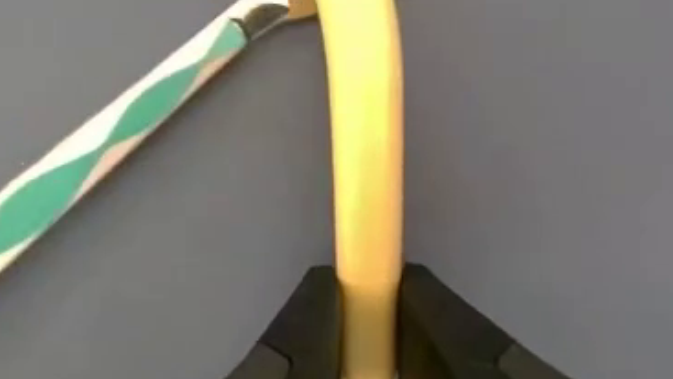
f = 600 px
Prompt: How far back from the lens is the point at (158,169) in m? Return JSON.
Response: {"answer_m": 0.125}

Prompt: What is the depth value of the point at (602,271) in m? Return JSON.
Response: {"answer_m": 0.126}

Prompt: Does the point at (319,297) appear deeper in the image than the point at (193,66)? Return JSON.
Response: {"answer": false}

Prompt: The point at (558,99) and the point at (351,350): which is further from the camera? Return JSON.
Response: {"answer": "point at (558,99)"}

